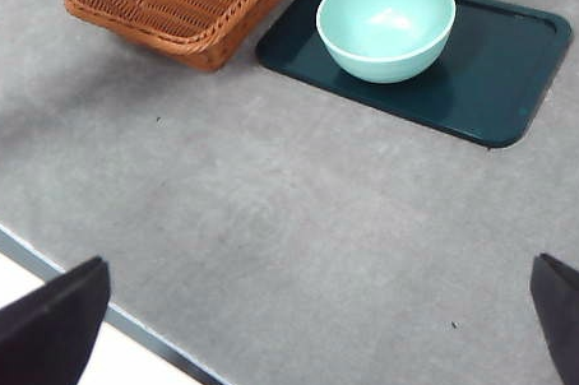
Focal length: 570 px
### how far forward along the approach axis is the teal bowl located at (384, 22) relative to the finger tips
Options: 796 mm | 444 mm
444 mm

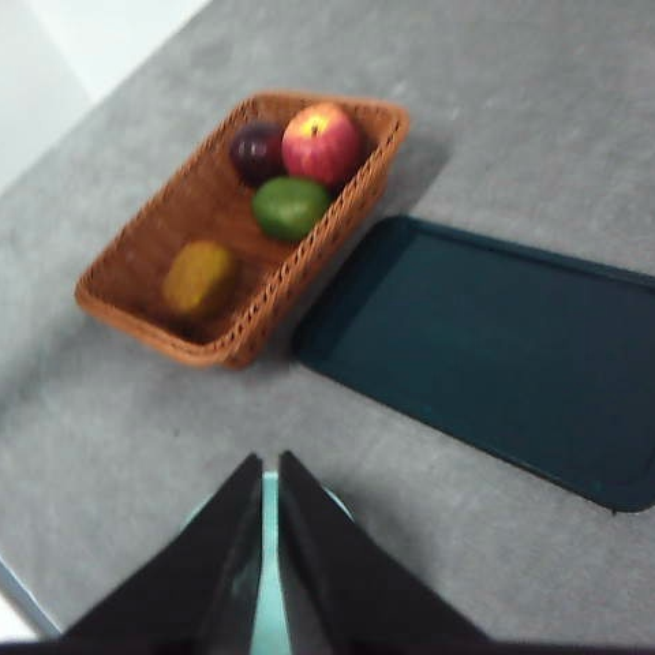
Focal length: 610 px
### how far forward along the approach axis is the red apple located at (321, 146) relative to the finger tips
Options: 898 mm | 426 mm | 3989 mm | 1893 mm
426 mm

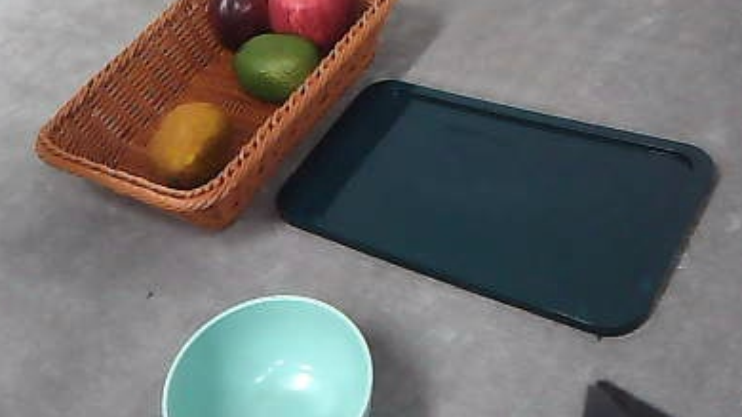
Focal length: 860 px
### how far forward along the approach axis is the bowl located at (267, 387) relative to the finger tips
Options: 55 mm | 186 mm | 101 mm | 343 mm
343 mm

